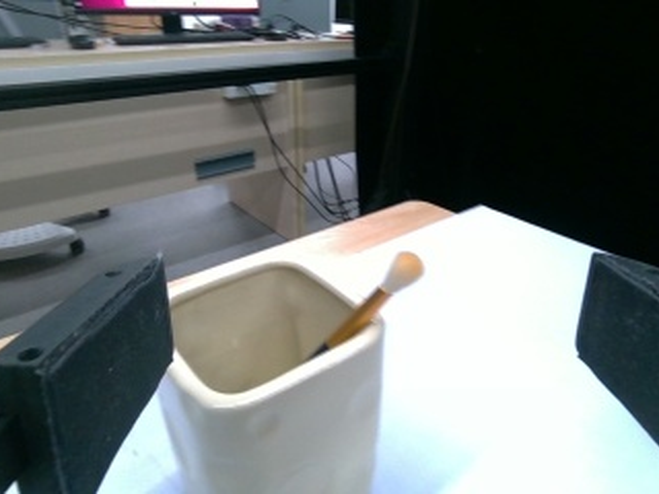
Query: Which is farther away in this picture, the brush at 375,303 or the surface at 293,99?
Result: The surface at 293,99
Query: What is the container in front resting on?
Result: A white tabletop
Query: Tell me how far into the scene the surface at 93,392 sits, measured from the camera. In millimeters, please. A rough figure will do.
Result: 67 millimeters
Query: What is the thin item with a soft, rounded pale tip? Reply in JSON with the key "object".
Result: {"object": "brush"}
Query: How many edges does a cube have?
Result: A cube has 12 edges.
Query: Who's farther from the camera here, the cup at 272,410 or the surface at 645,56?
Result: The surface at 645,56
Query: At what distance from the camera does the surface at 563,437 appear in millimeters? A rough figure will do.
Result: 254 millimeters
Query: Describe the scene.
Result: A robot gripper's dark jaws are on either side of a view of a white table, where a cream container holds a brush. Behind it is a desk with a screen and keyboard on top and loose cables hanging below. A large black area fills the upper right.
